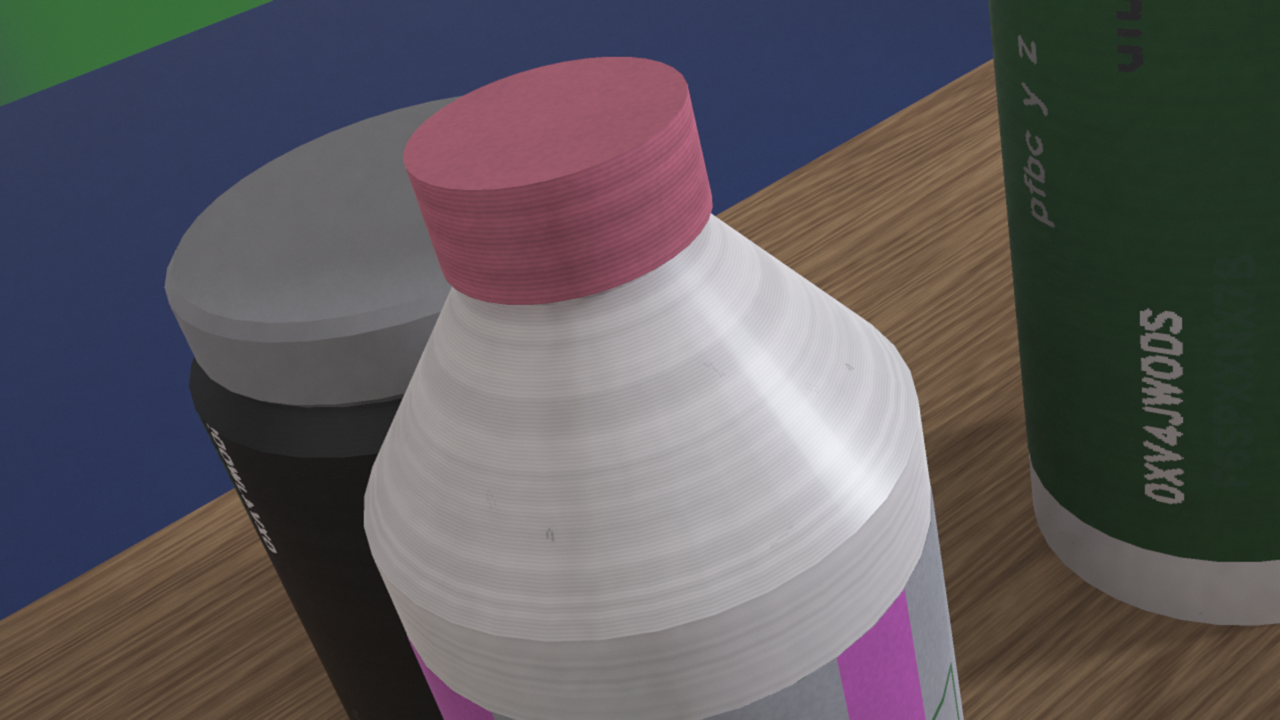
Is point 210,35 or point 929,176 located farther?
point 210,35

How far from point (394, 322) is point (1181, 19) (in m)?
0.113

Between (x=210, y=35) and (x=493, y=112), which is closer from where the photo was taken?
(x=493, y=112)

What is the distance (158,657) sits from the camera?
0.970 ft

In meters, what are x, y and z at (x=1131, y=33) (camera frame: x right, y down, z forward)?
(0.067, -0.044, 0.186)

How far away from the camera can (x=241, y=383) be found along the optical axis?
7.96 inches

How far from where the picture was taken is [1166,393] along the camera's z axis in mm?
216

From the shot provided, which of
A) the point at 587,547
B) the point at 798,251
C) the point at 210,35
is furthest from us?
the point at 210,35

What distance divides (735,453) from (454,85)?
3394 millimetres

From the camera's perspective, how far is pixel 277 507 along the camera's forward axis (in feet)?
0.694

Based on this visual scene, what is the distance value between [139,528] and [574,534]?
2.138m

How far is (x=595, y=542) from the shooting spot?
0.136m

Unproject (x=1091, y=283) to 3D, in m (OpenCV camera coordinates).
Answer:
(0.071, -0.012, 0.214)

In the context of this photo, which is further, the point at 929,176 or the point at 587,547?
the point at 929,176

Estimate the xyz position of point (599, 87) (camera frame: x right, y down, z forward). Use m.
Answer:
(-0.004, -0.029, 0.144)

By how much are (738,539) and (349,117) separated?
3.407 metres

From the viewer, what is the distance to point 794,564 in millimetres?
137

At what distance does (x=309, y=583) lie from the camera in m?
0.221

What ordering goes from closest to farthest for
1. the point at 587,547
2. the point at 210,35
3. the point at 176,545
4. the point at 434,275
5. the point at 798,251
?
1. the point at 587,547
2. the point at 434,275
3. the point at 176,545
4. the point at 798,251
5. the point at 210,35

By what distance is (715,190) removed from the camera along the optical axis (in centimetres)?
262.7

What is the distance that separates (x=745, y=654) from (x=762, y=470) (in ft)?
0.061

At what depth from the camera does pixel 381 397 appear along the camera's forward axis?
19.4cm

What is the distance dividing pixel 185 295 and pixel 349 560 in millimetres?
47
